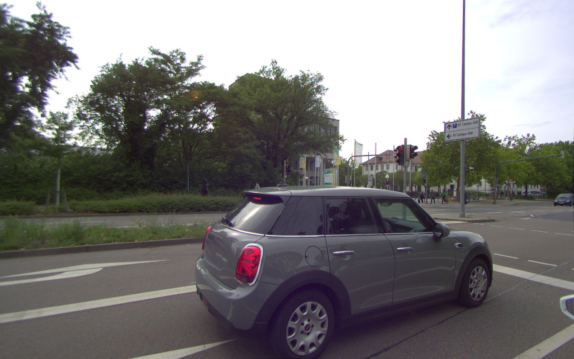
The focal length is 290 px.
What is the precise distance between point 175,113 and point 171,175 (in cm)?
544

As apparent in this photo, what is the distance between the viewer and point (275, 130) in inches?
1395

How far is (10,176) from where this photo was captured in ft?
63.7

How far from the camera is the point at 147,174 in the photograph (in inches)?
939

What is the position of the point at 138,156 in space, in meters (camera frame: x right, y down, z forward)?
(-13.39, -2.12, 26.16)

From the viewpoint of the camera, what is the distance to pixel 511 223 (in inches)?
485

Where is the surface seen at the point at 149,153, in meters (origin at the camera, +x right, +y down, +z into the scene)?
(-12.04, -2.36, 25.46)

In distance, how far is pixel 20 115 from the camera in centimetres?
3500

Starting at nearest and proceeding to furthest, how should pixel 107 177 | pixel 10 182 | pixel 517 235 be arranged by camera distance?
1. pixel 517 235
2. pixel 10 182
3. pixel 107 177

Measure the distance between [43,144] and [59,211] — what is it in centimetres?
317

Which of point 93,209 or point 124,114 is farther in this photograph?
point 124,114

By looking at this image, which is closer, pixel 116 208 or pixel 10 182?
pixel 116 208

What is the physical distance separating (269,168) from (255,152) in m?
2.10

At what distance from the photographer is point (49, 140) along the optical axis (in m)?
15.6

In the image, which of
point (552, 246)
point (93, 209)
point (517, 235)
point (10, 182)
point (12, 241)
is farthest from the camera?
point (10, 182)

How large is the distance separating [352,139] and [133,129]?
3644 cm

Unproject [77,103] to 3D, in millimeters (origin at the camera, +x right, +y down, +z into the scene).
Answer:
(-15249, -5421, 21248)

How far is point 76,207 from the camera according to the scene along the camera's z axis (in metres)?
15.1

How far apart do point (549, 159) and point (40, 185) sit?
7540 centimetres

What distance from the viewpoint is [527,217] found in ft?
48.6

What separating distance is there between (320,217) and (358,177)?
74.0 meters

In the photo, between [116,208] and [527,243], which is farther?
[116,208]

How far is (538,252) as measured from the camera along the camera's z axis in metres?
6.62
